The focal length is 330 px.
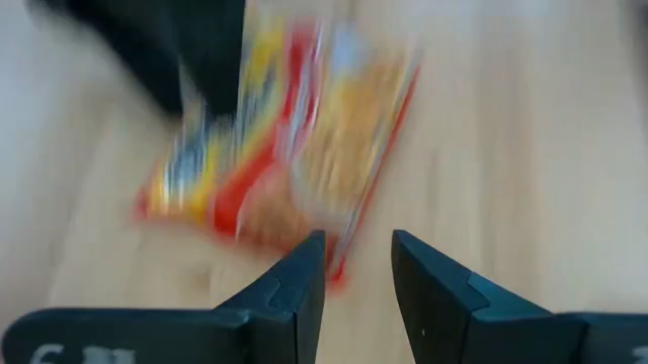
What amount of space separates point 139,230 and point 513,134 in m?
0.217

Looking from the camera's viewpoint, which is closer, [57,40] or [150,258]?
[150,258]

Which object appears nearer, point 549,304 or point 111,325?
point 111,325

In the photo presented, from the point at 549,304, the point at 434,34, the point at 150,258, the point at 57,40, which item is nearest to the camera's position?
the point at 549,304

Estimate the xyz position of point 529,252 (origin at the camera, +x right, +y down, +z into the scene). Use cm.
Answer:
(10.0, 3.3, 16.0)

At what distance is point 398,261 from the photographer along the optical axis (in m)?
0.097

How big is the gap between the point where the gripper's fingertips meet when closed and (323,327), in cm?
7.3

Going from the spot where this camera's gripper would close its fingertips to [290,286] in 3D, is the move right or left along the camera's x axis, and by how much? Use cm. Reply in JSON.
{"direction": "left", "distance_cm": 1.8}

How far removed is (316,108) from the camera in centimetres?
19.5

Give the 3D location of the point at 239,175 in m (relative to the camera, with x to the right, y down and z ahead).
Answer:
(-0.050, -0.006, 0.186)

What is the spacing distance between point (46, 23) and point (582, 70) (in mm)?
363

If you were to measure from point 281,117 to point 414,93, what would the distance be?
0.260ft

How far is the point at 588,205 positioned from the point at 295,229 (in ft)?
0.492

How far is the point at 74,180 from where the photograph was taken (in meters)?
0.200

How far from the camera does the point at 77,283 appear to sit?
0.181m

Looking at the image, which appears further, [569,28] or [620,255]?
[569,28]

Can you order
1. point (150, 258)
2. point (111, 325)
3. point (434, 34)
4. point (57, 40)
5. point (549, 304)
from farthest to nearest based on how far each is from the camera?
point (57, 40), point (434, 34), point (150, 258), point (549, 304), point (111, 325)

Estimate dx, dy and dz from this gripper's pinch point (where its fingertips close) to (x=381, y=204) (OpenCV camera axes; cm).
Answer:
(1.9, -0.9, 6.6)

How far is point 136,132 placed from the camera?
0.673 ft

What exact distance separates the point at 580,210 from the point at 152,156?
0.784 feet

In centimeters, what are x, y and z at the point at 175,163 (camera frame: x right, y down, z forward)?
(-9.0, -1.3, 19.4)

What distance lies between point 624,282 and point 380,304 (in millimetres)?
114

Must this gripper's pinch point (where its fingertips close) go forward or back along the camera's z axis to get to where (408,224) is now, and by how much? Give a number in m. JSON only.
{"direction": "forward", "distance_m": 0.061}

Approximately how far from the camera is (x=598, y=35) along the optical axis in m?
0.191

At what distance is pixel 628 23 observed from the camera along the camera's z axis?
0.627 ft

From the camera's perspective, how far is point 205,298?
0.171m

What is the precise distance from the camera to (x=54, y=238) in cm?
19.1
